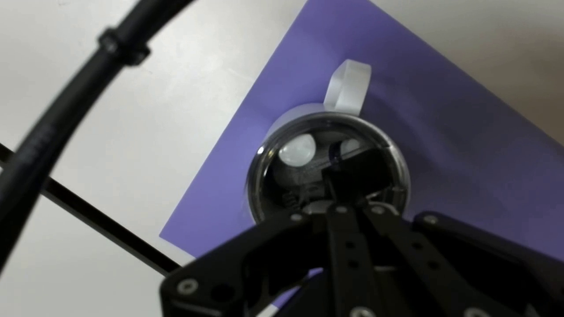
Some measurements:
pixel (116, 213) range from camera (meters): 0.290
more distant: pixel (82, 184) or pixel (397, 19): pixel (82, 184)
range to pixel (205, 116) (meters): 0.265
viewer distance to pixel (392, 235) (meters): 0.104
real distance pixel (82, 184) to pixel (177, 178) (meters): 0.085
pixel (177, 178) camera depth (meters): 0.280
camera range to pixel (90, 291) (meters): 0.315
